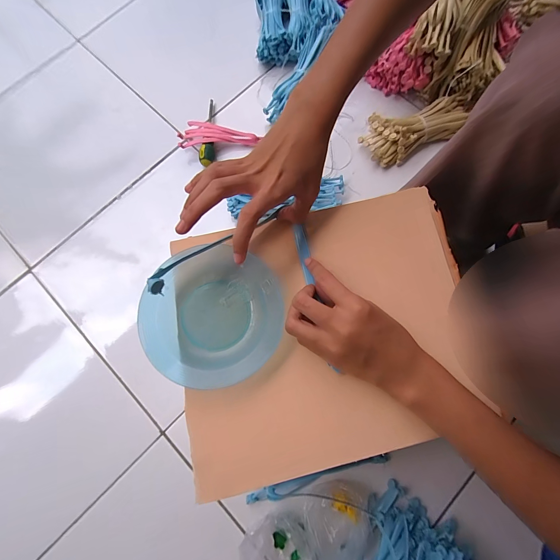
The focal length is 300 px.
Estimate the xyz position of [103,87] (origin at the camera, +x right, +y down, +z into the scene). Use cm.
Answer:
(-50.7, -55.6, 84.1)

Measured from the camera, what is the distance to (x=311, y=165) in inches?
10.36

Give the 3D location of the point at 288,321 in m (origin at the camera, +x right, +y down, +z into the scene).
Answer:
(0.007, 0.036, 0.263)

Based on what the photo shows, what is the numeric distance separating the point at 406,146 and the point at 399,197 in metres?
0.319

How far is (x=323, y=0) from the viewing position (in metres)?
0.617

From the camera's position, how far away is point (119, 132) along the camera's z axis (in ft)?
3.412

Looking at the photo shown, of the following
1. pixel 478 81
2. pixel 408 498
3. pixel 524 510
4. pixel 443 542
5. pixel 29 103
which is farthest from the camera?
pixel 29 103

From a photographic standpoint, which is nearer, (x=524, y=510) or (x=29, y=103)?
(x=524, y=510)

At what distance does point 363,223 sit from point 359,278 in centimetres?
6.0

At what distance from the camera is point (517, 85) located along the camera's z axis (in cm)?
21.8

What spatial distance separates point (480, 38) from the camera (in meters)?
0.519

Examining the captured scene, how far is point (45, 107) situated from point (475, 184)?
108.6 cm

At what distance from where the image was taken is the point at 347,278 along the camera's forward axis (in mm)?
314

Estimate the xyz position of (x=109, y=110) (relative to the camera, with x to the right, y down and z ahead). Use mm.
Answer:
(-545, -542, 933)

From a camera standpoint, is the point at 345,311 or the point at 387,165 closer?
the point at 345,311

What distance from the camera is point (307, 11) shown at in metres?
0.612

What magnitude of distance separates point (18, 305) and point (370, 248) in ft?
2.227

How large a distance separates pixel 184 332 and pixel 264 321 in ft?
0.253

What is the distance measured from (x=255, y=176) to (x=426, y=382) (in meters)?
0.223

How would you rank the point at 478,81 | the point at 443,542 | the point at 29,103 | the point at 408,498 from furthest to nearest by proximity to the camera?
the point at 29,103 > the point at 478,81 > the point at 408,498 > the point at 443,542

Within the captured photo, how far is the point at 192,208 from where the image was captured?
239 mm

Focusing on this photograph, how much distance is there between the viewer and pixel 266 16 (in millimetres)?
609

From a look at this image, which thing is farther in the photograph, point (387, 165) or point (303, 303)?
point (387, 165)
